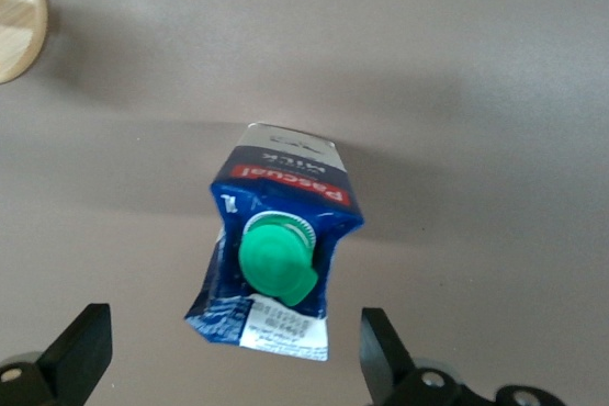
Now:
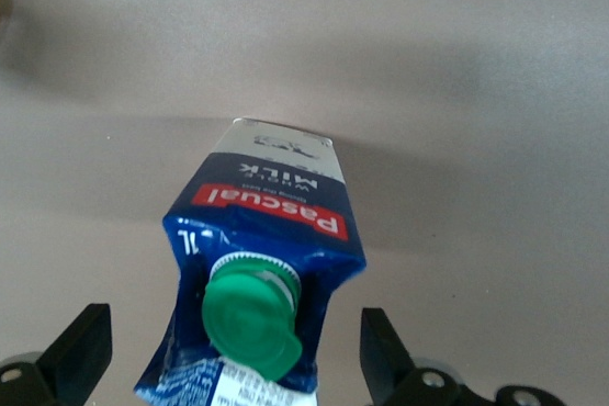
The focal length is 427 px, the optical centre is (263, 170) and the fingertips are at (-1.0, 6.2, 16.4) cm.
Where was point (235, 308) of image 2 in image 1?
[266, 250]
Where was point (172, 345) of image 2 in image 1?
[217, 279]
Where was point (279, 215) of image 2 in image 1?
[297, 186]
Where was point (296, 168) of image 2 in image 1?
[307, 158]
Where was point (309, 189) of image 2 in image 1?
[319, 172]
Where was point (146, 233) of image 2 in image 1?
[168, 225]
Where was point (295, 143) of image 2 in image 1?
[304, 142]
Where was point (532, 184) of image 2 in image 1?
[508, 184]
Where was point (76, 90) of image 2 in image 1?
[111, 97]
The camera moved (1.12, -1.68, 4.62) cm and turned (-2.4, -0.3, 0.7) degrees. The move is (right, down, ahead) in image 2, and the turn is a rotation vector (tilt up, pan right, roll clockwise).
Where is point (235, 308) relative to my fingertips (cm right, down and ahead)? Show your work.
Match in image 1: (266, 250)
Lens distortion: small
With the camera's turn undone = (266, 250) rotated by (2.4, 0.3, -0.7) degrees = (269, 232)
Shift in y = 232 − 308 = -76 px
Pixels from centre = 232 − 170 = 62 px
Depth = (focal length × move down − pixels from centre × move ahead) ÷ shift = (427 × (-1.68) − 62 × 4.62) ÷ (-76) = (-717.36 − 286.44) ÷ (-76) = -1003.8 ÷ (-76) = 13.2 cm
Right of the camera = (x − centre x) × depth ÷ focal length = (235 − 263) × 13.2 ÷ 427 = -0.9 cm
Down from the camera = (y − centre y) × depth ÷ focal length = (308 − 170) × 13.2 ÷ 427 = 4.3 cm
Offset = (right, down, depth) − fingertips = (-0.9, 4.3, 13.2) − (-1.0, 6.2, 16.4) = (0.1, -1.9, -3.2) cm
Is that point where the fingertips would close? no
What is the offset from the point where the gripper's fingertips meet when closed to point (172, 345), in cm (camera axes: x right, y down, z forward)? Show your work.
Match in image 1: (217, 279)
Lens distortion: small
With the camera's turn undone = (217, 279) rotated by (2.4, 0.3, -0.7) degrees = (221, 261)
Shift in y = 261 − 345 = -84 px
Pixels from centre = 261 − 170 = 91 px
Depth = (focal length × move down − pixels from centre × move ahead) ÷ shift = (427 × (-1.68) − 91 × 4.62) ÷ (-84) = (-717.36 − 420.42) ÷ (-84) = -1137.78 ÷ (-84) = 13.5 cm
Right of the camera = (x − centre x) × depth ÷ focal length = (172 − 263) × 13.5 ÷ 427 = -2.9 cm
Down from the camera = (y − centre y) × depth ÷ focal length = (345 − 170) × 13.5 ÷ 427 = 5.5 cm
Offset = (right, down, depth) − fingertips = (-2.9, 5.5, 13.5) − (-1.0, 6.2, 16.4) = (-1.9, -0.7, -2.9) cm
Is that point where the fingertips would close? maybe
